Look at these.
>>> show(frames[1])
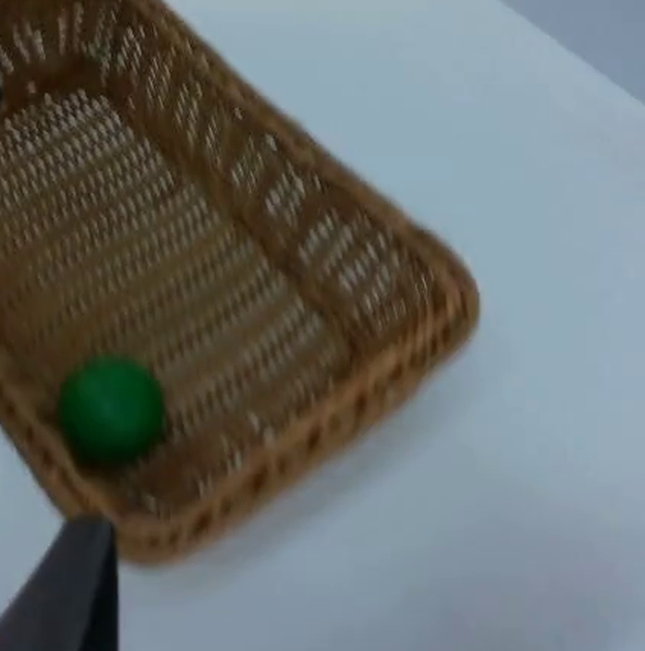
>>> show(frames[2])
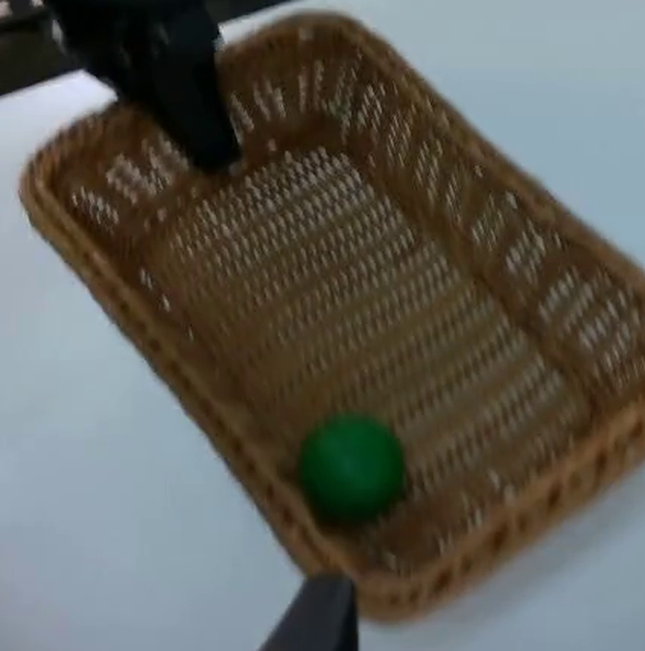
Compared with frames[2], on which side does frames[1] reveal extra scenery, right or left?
right
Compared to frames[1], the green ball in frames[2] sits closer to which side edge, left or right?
right
